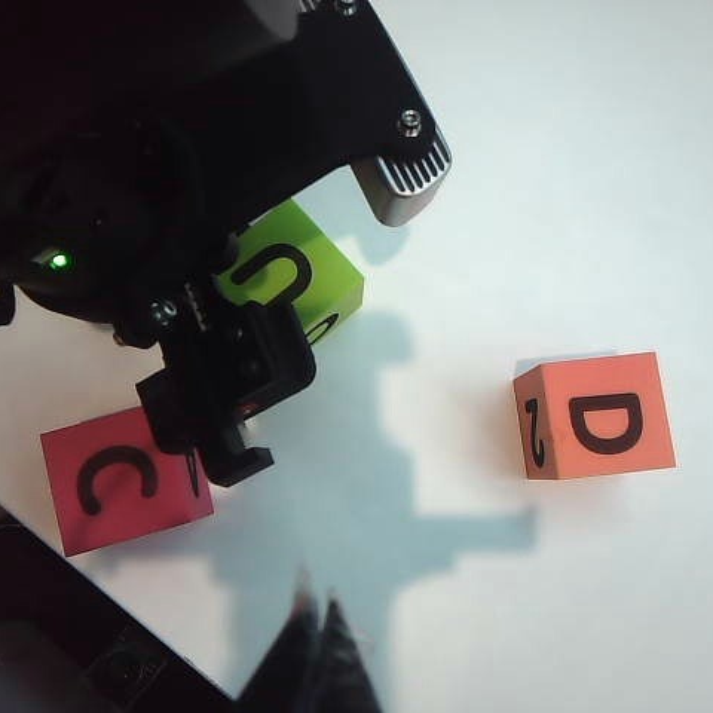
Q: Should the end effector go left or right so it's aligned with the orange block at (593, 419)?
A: Right.
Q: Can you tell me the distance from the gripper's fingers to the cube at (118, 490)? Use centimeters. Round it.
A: 20 centimeters.
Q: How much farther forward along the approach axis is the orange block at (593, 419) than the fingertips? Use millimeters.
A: 172 millimeters.
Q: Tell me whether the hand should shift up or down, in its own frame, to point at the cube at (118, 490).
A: Down.
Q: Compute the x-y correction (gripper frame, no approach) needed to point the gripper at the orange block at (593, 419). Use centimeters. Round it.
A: Right: 10 centimeters, down: 9 centimeters.
